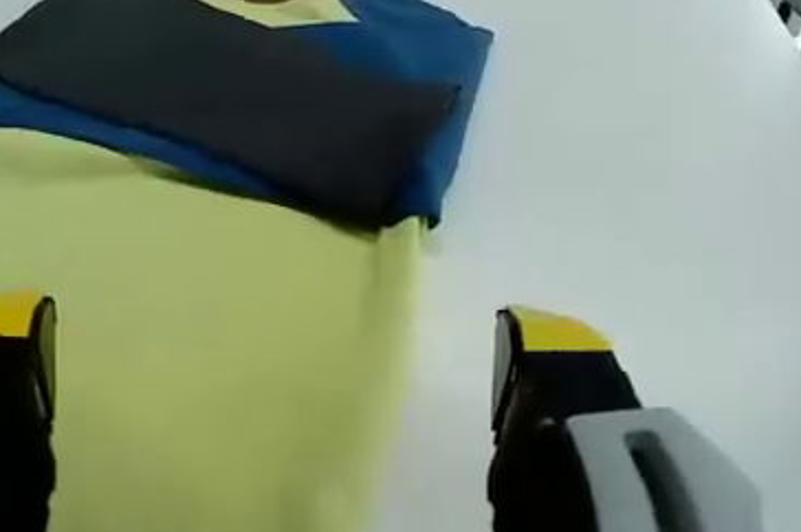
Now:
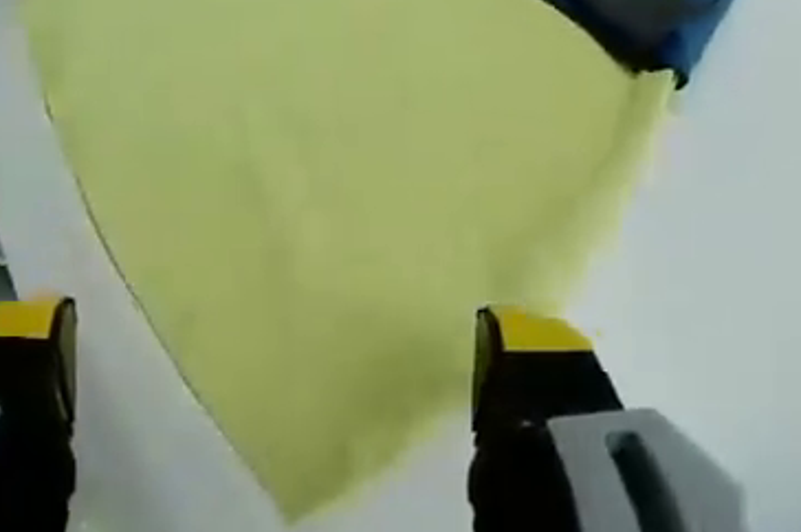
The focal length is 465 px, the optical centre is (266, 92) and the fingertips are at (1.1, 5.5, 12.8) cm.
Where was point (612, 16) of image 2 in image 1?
[327, 190]
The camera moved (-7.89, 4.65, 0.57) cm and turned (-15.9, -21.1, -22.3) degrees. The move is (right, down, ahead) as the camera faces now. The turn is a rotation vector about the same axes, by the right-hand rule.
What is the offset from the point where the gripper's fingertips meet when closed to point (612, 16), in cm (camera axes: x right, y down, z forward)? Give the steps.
In image 1: (327, 190)
Lens distortion: too large to triangulate
Depth ≈ 17.9 cm
Right of the camera ≈ 16.9 cm
Down from the camera ≈ -3.7 cm
From the fingertips = (right, down, depth) - fingertips = (16.9, -3.7, 17.9) - (1.1, 5.5, 12.8) = (15.8, -9.2, 5.1) cm
If I closed now, would that point be between the fingertips? no
